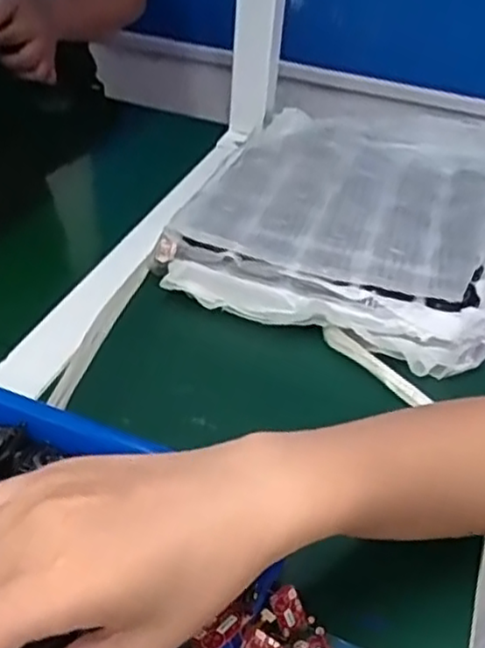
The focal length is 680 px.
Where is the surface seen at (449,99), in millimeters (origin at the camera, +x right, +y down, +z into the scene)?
(288, -290, 1037)

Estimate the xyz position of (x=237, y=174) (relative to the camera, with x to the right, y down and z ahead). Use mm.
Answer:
(-3, -117, 632)

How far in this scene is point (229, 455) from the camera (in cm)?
25.8

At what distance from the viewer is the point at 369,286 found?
497 mm

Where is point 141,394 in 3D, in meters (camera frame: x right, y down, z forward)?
(-0.066, 0.049, 0.448)

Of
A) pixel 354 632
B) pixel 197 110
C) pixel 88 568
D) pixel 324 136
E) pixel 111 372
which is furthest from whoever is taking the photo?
pixel 197 110

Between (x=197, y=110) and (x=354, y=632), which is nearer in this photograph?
(x=354, y=632)

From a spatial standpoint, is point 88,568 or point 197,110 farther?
point 197,110

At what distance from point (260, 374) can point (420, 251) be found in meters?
0.168

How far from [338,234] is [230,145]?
0.237 m

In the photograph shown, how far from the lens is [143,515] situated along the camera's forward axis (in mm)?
216

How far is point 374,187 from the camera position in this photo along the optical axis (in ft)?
2.013

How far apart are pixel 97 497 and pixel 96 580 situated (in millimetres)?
32

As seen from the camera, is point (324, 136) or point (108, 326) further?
point (324, 136)

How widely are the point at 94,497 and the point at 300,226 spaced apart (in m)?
0.381

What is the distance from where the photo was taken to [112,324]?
49.5 centimetres

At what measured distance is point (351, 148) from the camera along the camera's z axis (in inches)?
26.19

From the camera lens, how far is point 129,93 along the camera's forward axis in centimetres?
130.9

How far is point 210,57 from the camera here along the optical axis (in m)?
1.170

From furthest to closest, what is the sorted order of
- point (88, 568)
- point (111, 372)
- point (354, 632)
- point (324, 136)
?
point (324, 136) > point (111, 372) > point (354, 632) > point (88, 568)

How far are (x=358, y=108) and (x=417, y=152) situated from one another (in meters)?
0.473

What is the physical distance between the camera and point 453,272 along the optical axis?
51.4 cm

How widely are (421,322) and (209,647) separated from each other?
29.9 cm
